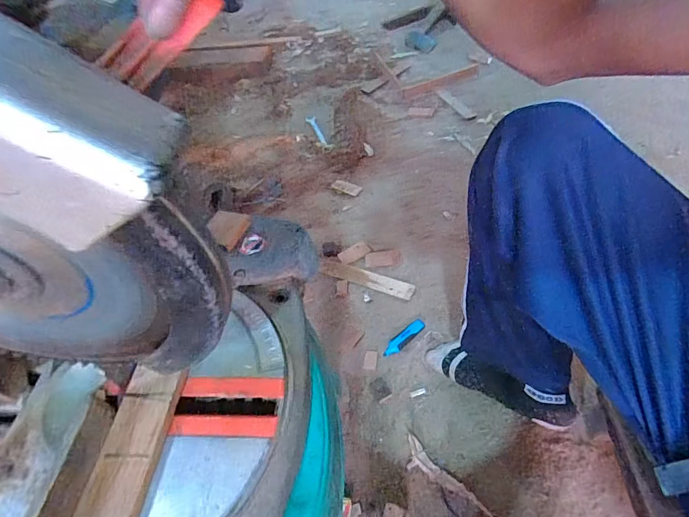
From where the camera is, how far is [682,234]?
38.2cm

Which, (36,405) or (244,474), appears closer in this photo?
(244,474)

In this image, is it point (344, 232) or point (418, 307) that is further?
point (344, 232)

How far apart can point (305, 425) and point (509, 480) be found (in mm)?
479

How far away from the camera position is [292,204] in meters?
1.11

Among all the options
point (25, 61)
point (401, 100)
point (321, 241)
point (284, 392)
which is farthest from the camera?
point (401, 100)

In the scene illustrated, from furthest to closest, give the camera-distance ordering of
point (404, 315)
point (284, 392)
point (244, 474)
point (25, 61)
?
1. point (404, 315)
2. point (284, 392)
3. point (244, 474)
4. point (25, 61)

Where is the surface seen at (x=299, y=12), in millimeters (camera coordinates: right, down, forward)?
(-189, -1058, 1872)

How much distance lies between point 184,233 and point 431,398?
664 mm

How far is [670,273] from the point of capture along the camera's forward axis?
1.246 feet

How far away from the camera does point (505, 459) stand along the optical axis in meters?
0.66

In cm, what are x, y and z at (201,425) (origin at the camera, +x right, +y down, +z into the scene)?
(-9.6, 11.4, 30.2)

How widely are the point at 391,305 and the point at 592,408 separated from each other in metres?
0.40

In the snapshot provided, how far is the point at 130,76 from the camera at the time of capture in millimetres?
183

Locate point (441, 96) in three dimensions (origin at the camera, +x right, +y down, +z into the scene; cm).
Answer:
(31.2, -51.8, 134.9)

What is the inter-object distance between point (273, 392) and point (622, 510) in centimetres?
59.4

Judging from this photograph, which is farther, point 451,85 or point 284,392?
point 451,85

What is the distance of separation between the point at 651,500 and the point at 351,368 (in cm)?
48.4

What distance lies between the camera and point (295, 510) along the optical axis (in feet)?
0.97

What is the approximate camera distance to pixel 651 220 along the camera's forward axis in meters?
0.39

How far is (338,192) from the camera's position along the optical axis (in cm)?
113.1

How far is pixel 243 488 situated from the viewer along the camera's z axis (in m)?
0.27
